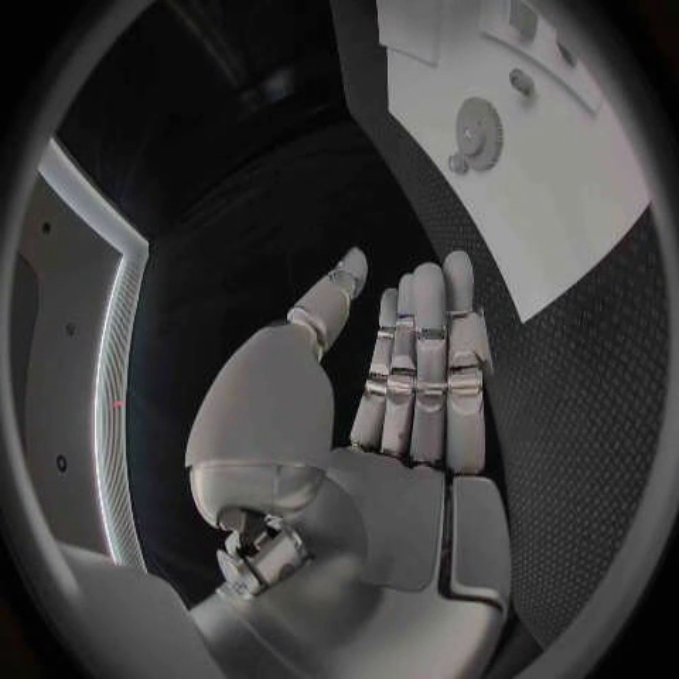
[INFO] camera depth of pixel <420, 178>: 0.29 metres
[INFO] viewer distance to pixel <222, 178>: 1.11 metres
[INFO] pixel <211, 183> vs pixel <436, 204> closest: Pixel <436, 204>
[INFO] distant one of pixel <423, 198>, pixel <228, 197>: Pixel <228, 197>
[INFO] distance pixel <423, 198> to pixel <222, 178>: 1.55 metres
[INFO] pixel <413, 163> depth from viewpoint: 0.29 metres
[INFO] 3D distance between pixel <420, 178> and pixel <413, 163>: 0.03 metres
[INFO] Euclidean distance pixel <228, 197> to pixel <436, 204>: 1.34 metres
